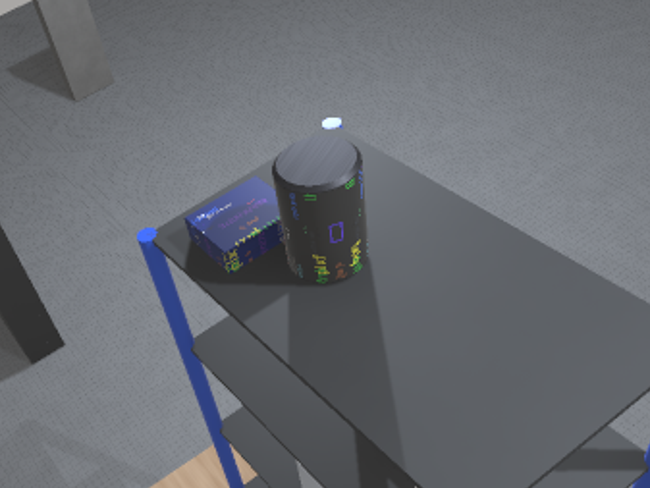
Along the viewing direction, how far away is the box located at (238,224)? Reply in plain English.
=> The distance between the camera and the box located at (238,224) comes out to 73.0 cm.
From the can located at (323,207), how far is the box located at (238,224)? Reply in plain English.
=> Taking depth into account, the can located at (323,207) and the box located at (238,224) are 12.3 cm apart.
Quick one: the can located at (323,207) or the surface at (348,477), which is farther out from the camera? Reply in plain English.
=> Of the surface at (348,477) and the can located at (323,207), the camera is farther from the surface at (348,477).
How far is the surface at (425,286) from where the picture was taken? Reply in plain English.
=> The scene depth at the surface at (425,286) is 68.6 cm.
distance camera the surface at (270,442)
Reply in plain English.
=> From where the picture was taken, the surface at (270,442) is about 98.1 cm away.
How far into the scene is the surface at (122,218), counting from the camera? Reply in plain English.
=> The scene depth at the surface at (122,218) is 279.5 cm.
please estimate depth for the surface at (533,319)
Reply in plain English.
=> Relative to the camera, the surface at (533,319) sits at a depth of 64.7 cm.
How far is the surface at (155,244) from where the picture was taken? Reply in plain English.
=> The surface at (155,244) sits 77.1 cm from the camera.
